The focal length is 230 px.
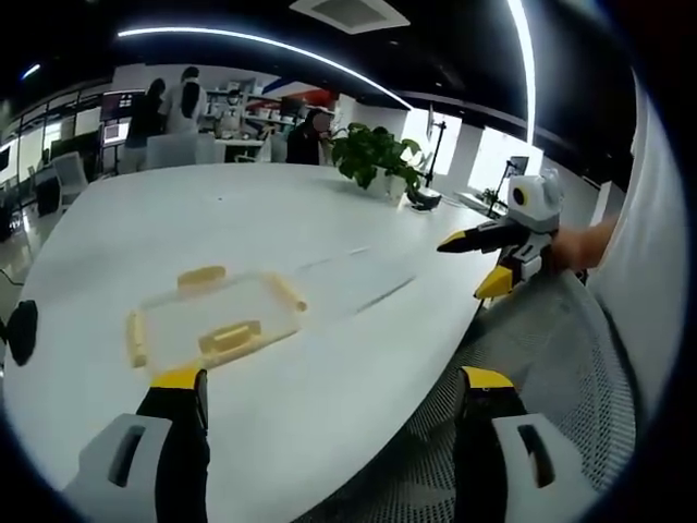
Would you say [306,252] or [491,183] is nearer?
[306,252]

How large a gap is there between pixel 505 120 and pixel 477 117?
0.677m

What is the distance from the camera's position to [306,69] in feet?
11.662

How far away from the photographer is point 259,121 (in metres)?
3.784

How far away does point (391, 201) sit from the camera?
874mm

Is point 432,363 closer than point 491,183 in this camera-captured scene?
Yes

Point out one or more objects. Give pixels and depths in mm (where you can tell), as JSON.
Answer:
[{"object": "white table", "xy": [349, 218], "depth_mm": 579}, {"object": "clear plastic food container", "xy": [219, 317]}, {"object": "grey mesh chair", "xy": [545, 348]}, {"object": "potted plant", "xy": [376, 158], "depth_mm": 796}]

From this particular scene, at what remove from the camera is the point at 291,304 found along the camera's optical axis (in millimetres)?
271

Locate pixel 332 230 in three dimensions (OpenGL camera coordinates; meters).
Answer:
(-0.023, 0.074, -0.491)

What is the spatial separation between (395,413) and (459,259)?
0.452m

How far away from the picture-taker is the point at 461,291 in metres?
0.397

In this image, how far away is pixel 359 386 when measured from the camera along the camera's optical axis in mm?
197

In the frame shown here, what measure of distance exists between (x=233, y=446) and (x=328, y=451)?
73 mm

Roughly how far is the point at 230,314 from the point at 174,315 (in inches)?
2.72

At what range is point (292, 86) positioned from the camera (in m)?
3.872

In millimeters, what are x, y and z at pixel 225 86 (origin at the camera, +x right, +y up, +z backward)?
(-2342, 3554, -3107)

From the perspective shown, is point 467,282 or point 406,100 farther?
point 406,100

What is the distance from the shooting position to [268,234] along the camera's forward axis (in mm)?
413
